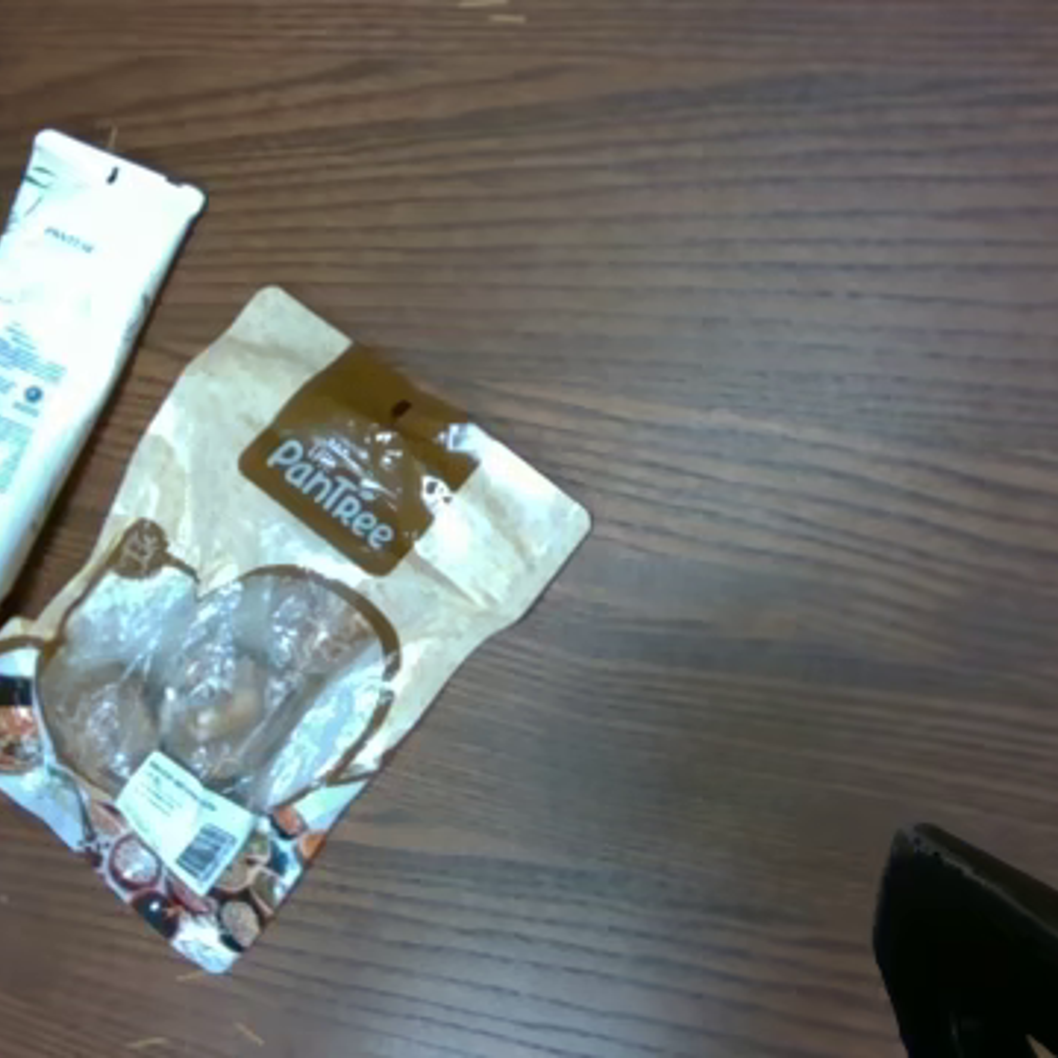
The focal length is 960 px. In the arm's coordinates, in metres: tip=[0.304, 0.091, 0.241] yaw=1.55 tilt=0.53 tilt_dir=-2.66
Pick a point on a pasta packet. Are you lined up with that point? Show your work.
Pasta packet: pixel (333, 539)
Going straight down, the gripper lands at: (608, 646)
Offset right in the image ≈ -0.097 m
Offset up in the image ≈ 0.038 m
Image right, in the arm's axes = (cos(yaw), sin(yaw)) = (cos(1.55), sin(1.55)) = (0.021, 1.000)
Image up, in the arm's axes = (-sin(yaw), cos(yaw)) = (-1.000, 0.021)
Move = offset right × image right + offset up × image up = -0.097 × (0.021, 1.000) + 0.038 × (-1.000, 0.021) = (-0.040, -0.096) m
Target = tip + move = (0.304, 0.091) + (-0.040, -0.096) = (0.264, -0.005) m
Length of the move = √((-0.040)² + (-0.096)²) = 0.104 m
Lined up (within 0.02 m)? 0.104 ≥ 0.02, so no
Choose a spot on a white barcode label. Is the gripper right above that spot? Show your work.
White barcode label: pixel (195, 827)
Going straight down, the gripper lands at: (608, 646)
Offset right in the image ≈ -0.155 m
Offset up in the image ≈ -0.073 m
Image right, in the arm's axes = (cos(yaw), sin(yaw)) = (cos(1.55), sin(1.55)) = (0.021, 1.000)
Image up, in the arm's axes = (-sin(yaw), cos(yaw)) = (-1.000, 0.021)
Move = offset right × image right + offset up × image up = -0.155 × (0.021, 1.000) + (-0.073) × (-1.000, 0.021) = (0.070, -0.157) m
Target = tip + move = (0.304, 0.091) + (0.070, -0.157) = (0.374, -0.066) m
Length of the move = √(0.070² + (-0.157)²) = 0.172 m
Lined up (within 0.02 m)? 0.172 ≥ 0.02, so no
